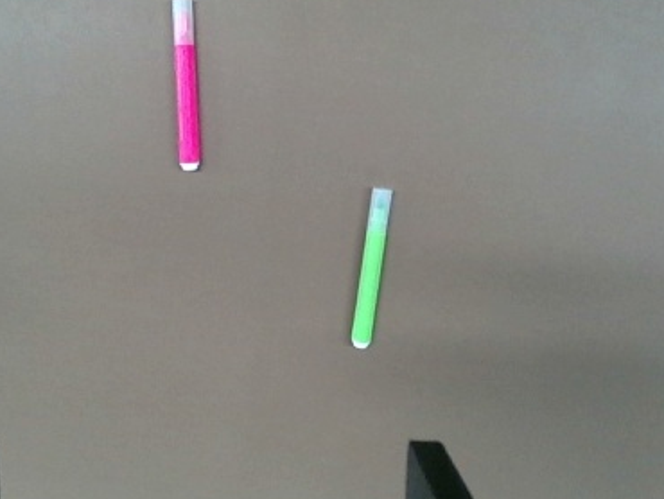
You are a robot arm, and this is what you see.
Input: Pixel (6,320) from pixel (428,311), distance? Measure in centimeters. Just the number.
Output: 35.6
Input: What depth would a depth sensor at the camera report for pixel (6,320)? Measure in centimeters. Just the number.
Output: 57.1
Input: How far would I have to move to get from pixel (320,246) to pixel (293,345) in a straight line? Measure in centimeters. Just the number.
Output: 8.8
Input: depth from camera for pixel (428,311)
Measure in centimeters. Just the number.
Output: 58.6
